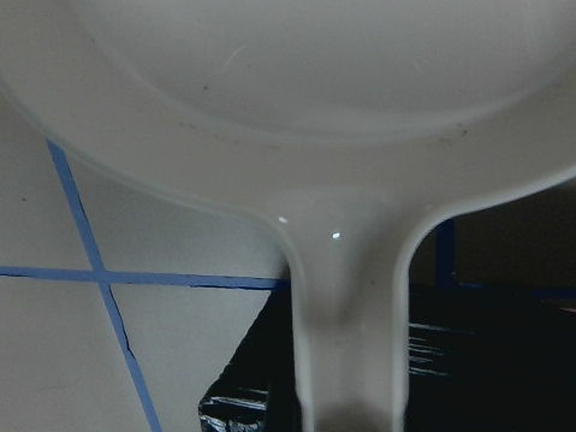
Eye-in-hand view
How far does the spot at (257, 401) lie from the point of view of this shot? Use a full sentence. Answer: The camera's distance to the spot at (257, 401) comes out to 276 millimeters.
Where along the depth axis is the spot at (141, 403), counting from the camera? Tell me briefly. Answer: The spot at (141, 403) is at a depth of 465 millimeters.
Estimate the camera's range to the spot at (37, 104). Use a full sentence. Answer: The distance from the camera to the spot at (37, 104) is 154 millimeters.
